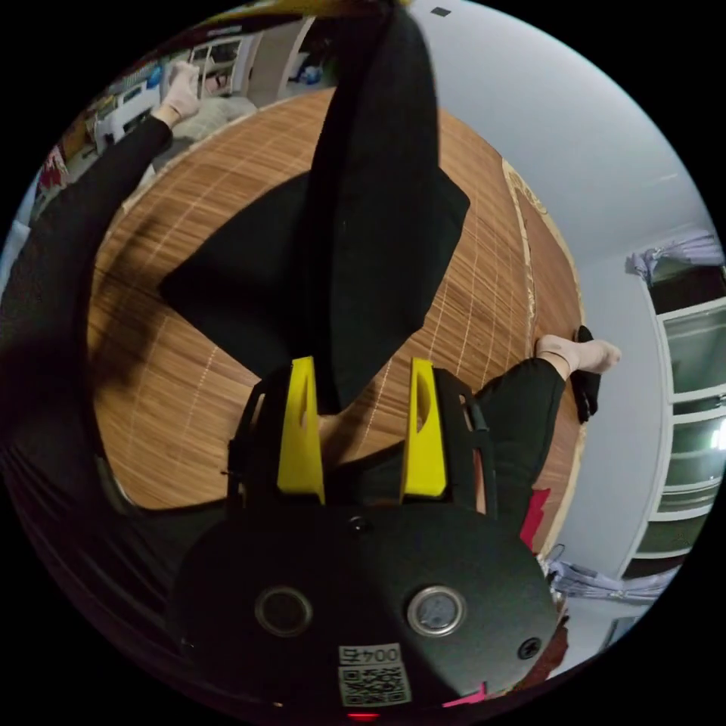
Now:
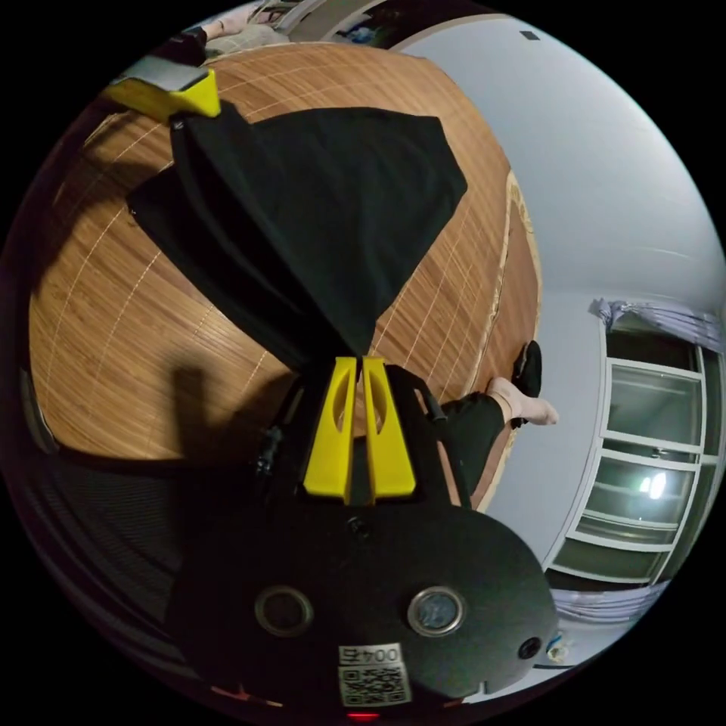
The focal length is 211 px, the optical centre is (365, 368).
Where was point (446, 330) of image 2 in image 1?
[487, 352]
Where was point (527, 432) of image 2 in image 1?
[597, 424]
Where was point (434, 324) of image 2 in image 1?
[473, 350]
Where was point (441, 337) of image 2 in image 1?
[483, 360]
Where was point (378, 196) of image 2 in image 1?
[387, 246]
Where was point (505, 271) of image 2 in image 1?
[533, 267]
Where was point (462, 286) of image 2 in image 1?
[493, 301]
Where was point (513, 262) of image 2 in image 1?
[538, 253]
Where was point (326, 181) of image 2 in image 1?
[336, 250]
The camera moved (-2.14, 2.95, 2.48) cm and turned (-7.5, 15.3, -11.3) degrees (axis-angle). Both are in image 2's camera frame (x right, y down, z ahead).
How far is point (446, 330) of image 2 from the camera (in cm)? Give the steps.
Match in image 1: (487, 352)
Lens distortion: too large to triangulate
Depth by eye ~ 42.1 cm
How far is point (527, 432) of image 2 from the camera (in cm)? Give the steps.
Match in image 1: (597, 424)
Lens distortion: too large to triangulate
Depth by eye ~ 114.0 cm
